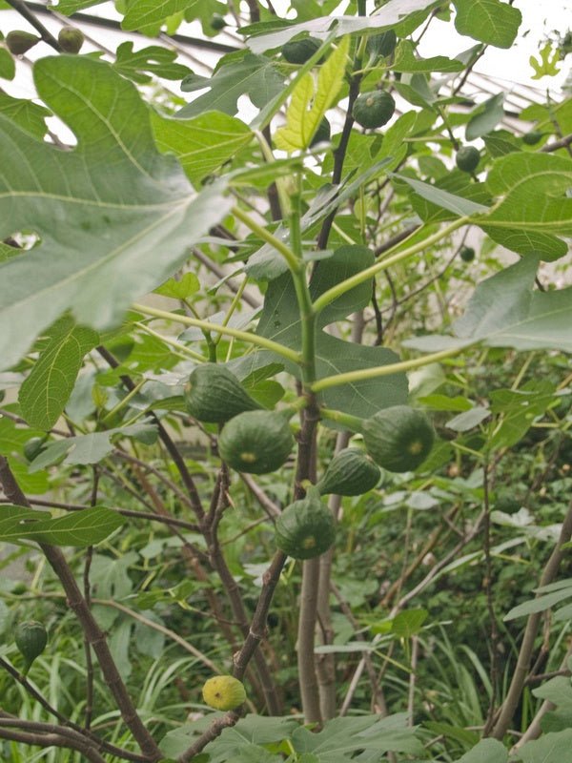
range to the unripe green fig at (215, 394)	29 inches
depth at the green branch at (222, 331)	28 inches
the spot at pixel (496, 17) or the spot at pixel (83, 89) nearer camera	the spot at pixel (83, 89)
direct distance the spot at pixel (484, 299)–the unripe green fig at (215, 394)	7 inches
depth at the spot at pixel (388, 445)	27 inches
